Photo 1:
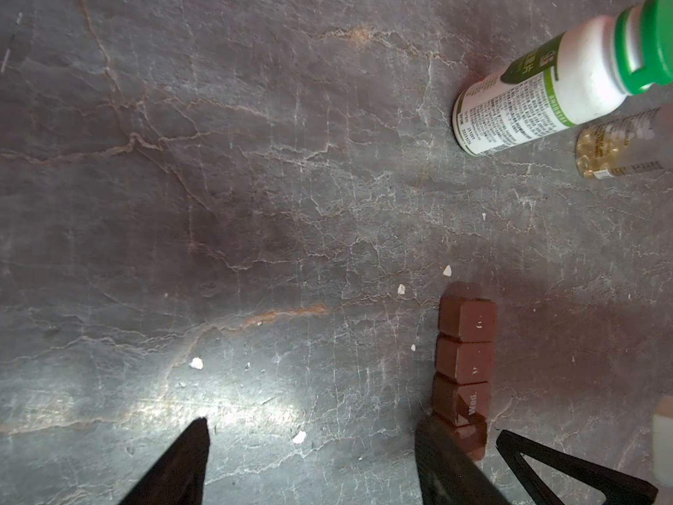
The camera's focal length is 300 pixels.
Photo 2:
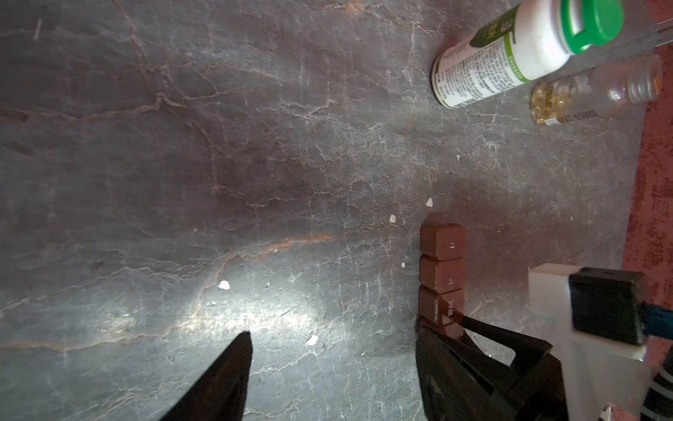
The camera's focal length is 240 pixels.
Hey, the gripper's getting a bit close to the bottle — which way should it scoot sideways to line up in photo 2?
right

